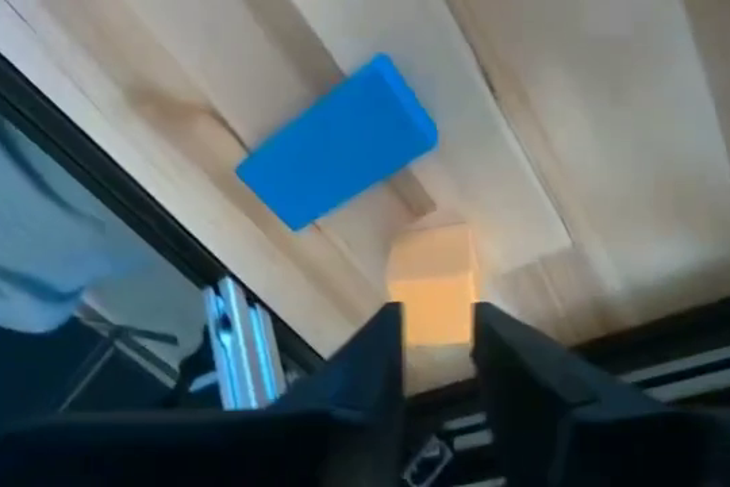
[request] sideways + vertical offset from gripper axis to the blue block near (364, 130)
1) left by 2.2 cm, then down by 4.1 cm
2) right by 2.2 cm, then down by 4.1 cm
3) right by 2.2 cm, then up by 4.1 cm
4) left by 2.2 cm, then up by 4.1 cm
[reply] 4)
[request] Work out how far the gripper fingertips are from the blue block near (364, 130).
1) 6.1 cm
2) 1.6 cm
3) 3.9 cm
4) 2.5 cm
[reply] 1)
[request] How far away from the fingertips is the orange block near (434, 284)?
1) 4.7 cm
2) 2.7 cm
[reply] 2)
